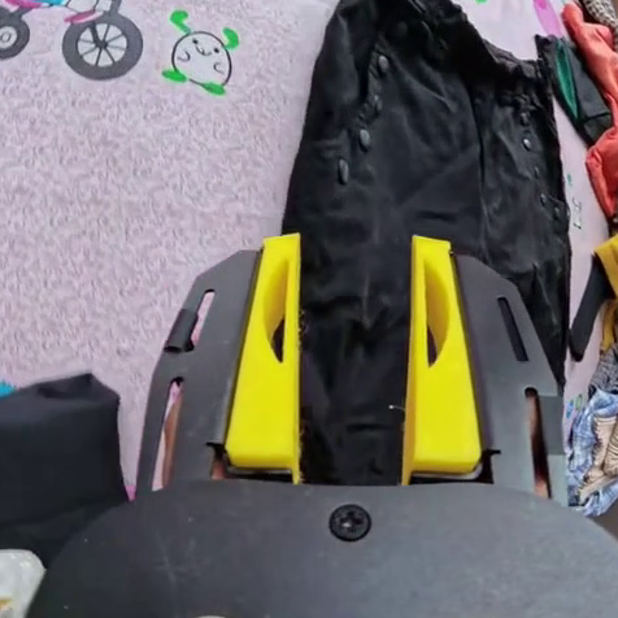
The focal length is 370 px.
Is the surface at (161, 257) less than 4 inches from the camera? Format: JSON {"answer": false}
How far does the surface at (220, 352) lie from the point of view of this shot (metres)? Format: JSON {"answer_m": 0.085}
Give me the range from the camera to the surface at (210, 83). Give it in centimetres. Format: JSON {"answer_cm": 21.1}
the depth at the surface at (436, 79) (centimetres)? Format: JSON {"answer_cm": 29.5}
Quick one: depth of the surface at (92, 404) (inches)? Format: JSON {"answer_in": 7.6}
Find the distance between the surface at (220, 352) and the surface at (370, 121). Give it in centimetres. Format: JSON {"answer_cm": 24.7}
